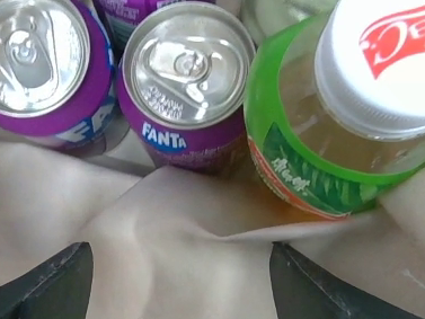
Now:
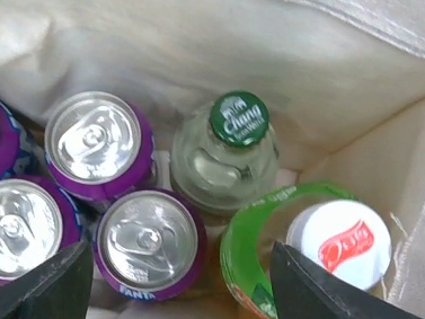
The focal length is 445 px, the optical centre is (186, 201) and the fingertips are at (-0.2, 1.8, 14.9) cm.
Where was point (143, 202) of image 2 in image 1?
[191, 17]
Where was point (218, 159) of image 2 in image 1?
out of view
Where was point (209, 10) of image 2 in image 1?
out of view
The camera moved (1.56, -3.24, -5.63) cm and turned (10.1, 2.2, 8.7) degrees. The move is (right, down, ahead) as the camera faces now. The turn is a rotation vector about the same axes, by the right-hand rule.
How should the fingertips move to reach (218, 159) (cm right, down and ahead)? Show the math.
Match in image 1: out of view, so can't triangulate
Depth by eye ≈ 21.2 cm
Right of the camera = (x − centre x) × depth ÷ focal length = (218 − 186) × 21.2 ÷ 445 = 1.5 cm
Down from the camera = (y − centre y) × depth ÷ focal length = (159 − 201) × 21.2 ÷ 445 = -2.0 cm
Offset = (right, down, depth) − fingertips = (1.5, -2.0, 21.2) − (-0.2, 1.8, 14.9) = (1.7, -3.8, 6.3) cm
Between the fingers? no
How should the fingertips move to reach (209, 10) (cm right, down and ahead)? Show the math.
Match in image 1: out of view, so can't triangulate
Depth by eye ≈ 17.6 cm
Right of the camera = (x − centre x) × depth ÷ focal length = (209 − 186) × 17.6 ÷ 445 = 0.9 cm
Down from the camera = (y − centre y) × depth ÷ focal length = (10 − 201) × 17.6 ÷ 445 = -7.6 cm
Offset = (right, down, depth) − fingertips = (0.9, -7.6, 17.6) − (-0.2, 1.8, 14.9) = (1.1, -9.4, 2.7) cm
Between the fingers? no
